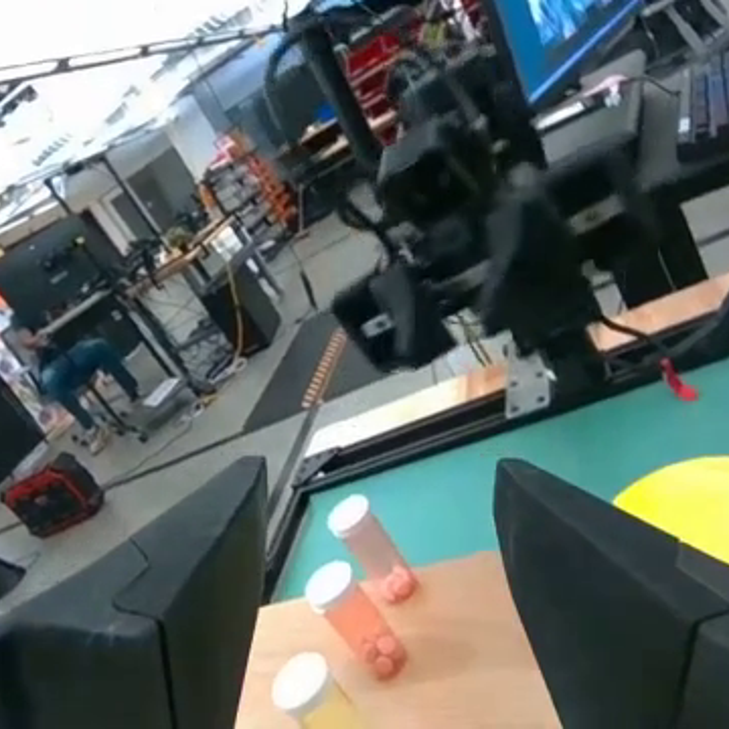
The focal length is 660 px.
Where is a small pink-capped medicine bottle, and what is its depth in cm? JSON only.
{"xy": [339, 598], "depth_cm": 31.7}
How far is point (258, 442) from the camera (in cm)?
340.3
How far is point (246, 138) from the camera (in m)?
5.197
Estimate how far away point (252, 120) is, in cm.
520.9
